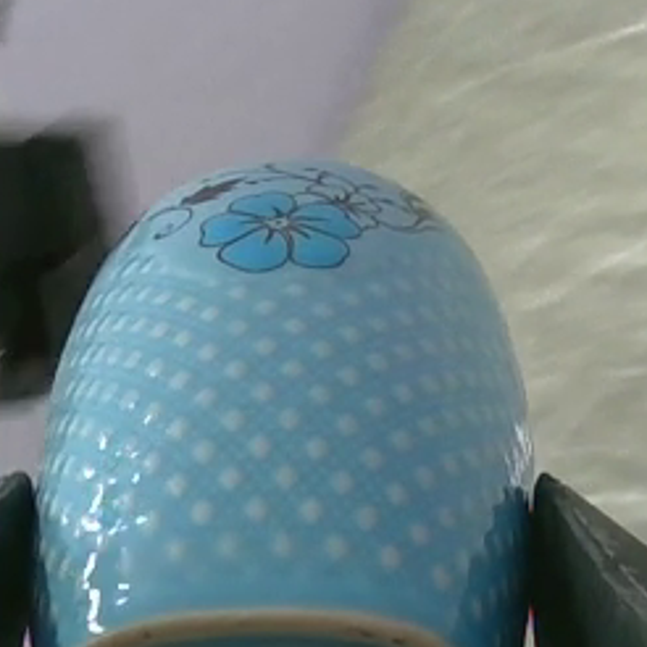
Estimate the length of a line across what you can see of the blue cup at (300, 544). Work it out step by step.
True size ≈ 5.8 cm
Opposite edges: (40, 535), (524, 552)
Size in the image = √((524 − 40)² + (552 − 535)²) = 484 px
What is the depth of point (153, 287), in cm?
14.0
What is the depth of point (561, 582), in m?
0.12
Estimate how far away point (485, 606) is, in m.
0.12
